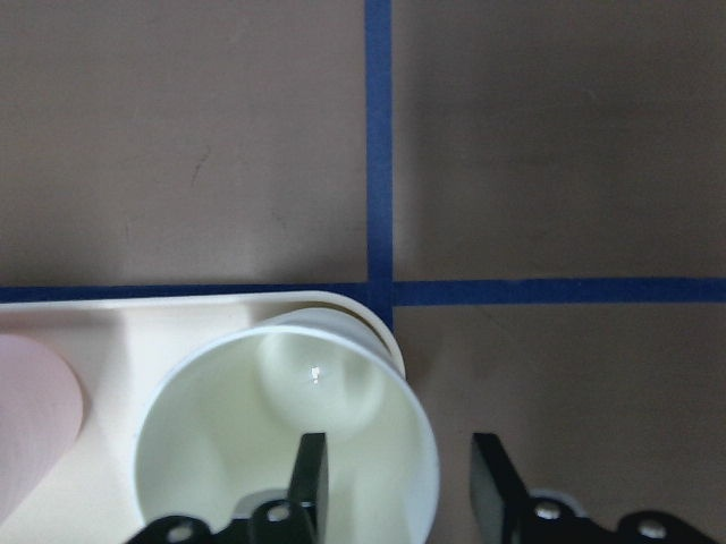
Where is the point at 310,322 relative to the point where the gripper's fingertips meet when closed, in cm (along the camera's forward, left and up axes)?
(1.7, 3.1, 4.1)

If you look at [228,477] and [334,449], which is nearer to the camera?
[228,477]

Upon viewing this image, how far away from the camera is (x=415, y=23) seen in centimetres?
19.4

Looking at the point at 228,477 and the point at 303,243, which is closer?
the point at 228,477

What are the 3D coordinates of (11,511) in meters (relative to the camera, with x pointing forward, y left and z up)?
(0.165, 0.112, -0.075)

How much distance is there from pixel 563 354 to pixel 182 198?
161 millimetres

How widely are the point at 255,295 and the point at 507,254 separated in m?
0.099

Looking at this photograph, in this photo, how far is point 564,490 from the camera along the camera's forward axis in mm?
216

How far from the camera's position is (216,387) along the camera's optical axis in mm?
183

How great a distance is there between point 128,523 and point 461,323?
0.162 metres

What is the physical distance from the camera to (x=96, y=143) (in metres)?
0.201

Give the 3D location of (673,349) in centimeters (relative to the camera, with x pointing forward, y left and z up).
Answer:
(20.7, -12.1, -3.0)

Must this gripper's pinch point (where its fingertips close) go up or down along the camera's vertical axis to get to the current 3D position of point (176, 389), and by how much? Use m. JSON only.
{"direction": "up", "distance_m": 0.024}

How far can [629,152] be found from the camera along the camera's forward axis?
0.650 ft

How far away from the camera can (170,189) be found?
20.3 centimetres

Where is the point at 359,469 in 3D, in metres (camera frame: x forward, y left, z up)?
(0.191, 0.002, -0.071)

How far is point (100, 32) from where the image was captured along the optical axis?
7.72 inches

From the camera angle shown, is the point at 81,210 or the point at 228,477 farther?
the point at 81,210

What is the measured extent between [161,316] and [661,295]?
196 millimetres

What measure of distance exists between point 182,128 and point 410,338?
120 millimetres

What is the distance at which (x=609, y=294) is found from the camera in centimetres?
20.5

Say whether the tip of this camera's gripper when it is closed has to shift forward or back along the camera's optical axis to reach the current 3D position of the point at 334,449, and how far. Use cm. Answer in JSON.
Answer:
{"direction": "forward", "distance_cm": 5.0}

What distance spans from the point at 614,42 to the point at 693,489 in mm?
180

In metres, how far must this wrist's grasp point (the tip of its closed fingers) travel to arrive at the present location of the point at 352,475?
0.038

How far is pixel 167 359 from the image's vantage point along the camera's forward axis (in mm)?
210
